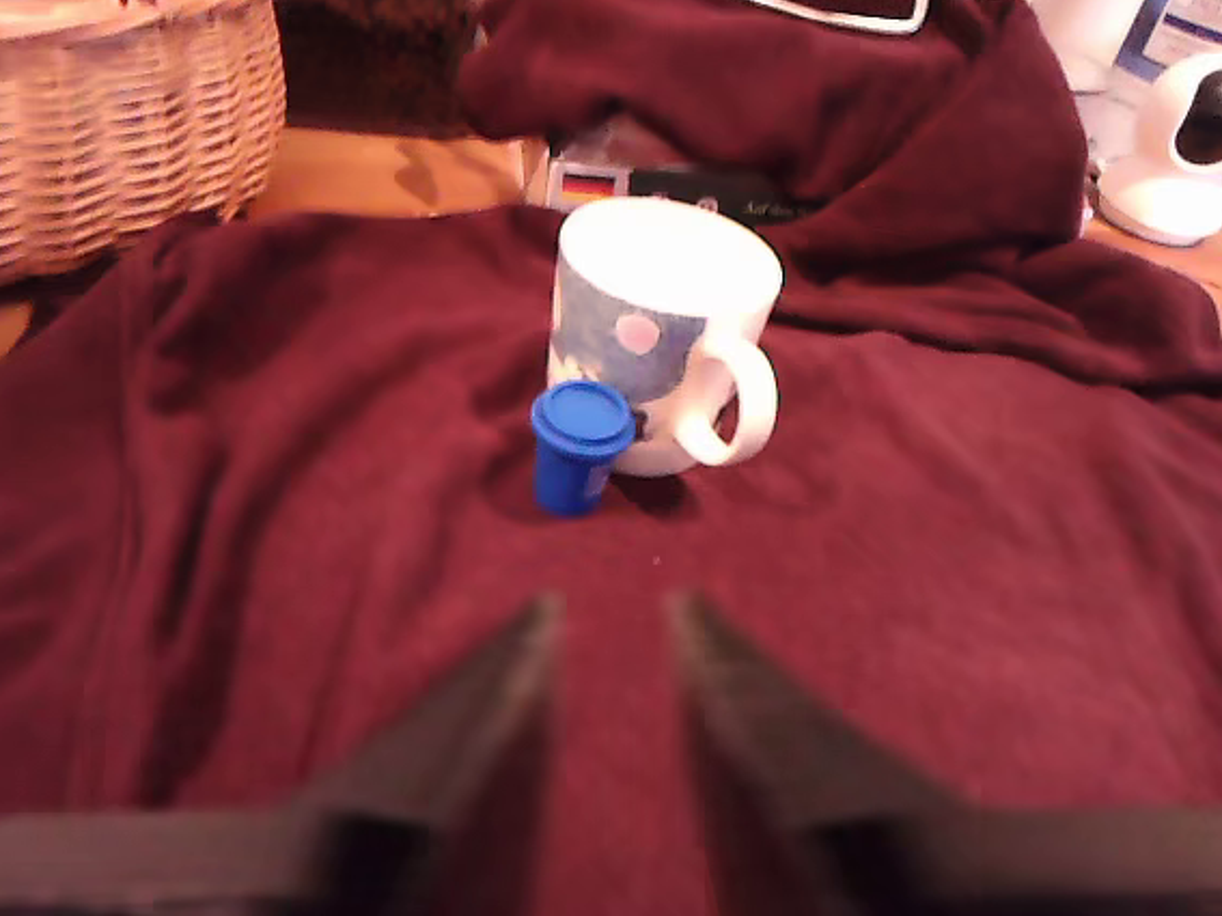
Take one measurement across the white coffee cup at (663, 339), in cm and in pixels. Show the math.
True size ≈ 10.9 cm
Opposite edges: (659, 476), (669, 202)
Apparent size = √((669 - 659)² + (476 - 202)²) = 274 px
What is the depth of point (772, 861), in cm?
8.0
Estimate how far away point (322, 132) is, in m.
0.581
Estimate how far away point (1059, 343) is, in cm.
49.0
